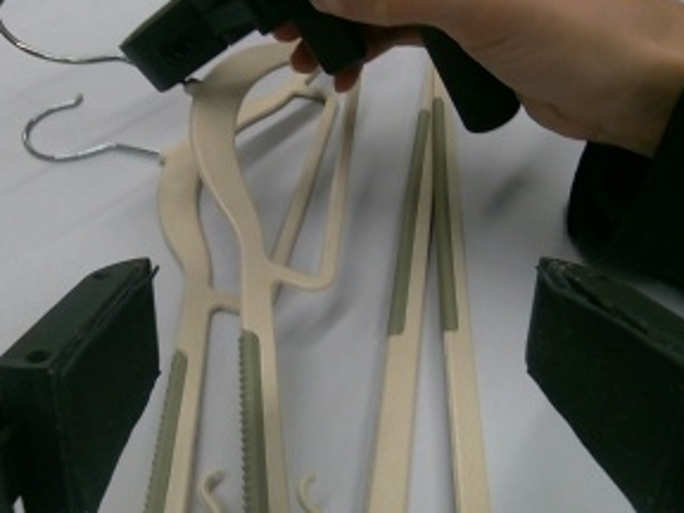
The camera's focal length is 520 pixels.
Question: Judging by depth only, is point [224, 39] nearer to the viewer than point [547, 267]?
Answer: No

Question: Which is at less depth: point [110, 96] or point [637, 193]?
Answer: Point [637, 193]

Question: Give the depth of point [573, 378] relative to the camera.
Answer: About 91 mm

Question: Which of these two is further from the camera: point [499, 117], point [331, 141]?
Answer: Point [331, 141]

